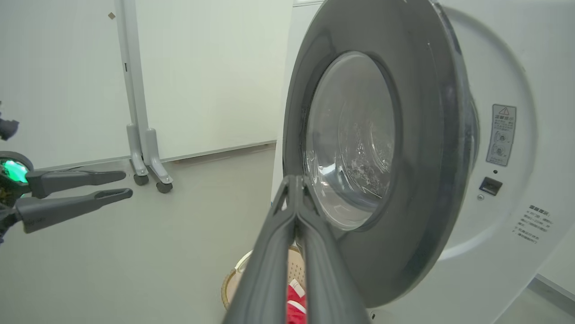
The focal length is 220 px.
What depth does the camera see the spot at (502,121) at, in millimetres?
273
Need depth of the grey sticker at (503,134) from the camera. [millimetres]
275
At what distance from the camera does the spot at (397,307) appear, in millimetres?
425
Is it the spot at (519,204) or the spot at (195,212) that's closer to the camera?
spot at (519,204)
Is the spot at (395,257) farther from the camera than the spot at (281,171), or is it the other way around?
spot at (281,171)
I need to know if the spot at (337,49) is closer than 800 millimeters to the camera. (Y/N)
Y
